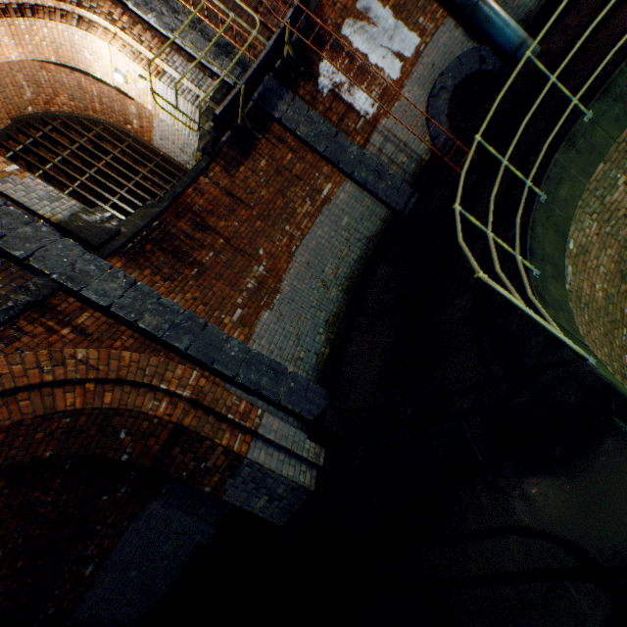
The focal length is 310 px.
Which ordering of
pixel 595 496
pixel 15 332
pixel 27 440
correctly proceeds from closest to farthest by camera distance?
pixel 595 496
pixel 27 440
pixel 15 332

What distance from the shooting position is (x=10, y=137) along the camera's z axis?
767 cm

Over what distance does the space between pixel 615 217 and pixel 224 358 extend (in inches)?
264

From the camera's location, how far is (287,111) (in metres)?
6.88

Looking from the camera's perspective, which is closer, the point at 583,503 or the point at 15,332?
the point at 583,503

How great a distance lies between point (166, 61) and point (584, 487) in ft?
29.9

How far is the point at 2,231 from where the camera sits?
4.04 meters

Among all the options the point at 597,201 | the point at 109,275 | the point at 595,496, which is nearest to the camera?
the point at 595,496

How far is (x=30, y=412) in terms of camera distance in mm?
3127

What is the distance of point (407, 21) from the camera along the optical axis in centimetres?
692

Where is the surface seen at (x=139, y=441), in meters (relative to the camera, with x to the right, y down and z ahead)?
(-2.21, 1.62, 3.98)

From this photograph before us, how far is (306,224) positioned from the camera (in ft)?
22.9

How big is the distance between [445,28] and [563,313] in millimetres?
7152

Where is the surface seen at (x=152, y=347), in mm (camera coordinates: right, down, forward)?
(-2257, 473, 4391)

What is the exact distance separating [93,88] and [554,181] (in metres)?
10.2

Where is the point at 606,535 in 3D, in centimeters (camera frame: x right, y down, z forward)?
(203, 153, 217)

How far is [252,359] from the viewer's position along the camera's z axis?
16.2 ft

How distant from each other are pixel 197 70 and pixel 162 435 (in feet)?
23.3

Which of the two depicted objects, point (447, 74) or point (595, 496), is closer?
point (595, 496)

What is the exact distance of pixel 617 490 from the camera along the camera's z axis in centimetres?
230

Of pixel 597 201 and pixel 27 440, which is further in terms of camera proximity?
pixel 597 201

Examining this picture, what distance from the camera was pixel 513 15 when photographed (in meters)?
6.75

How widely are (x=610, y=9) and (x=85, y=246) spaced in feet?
31.7
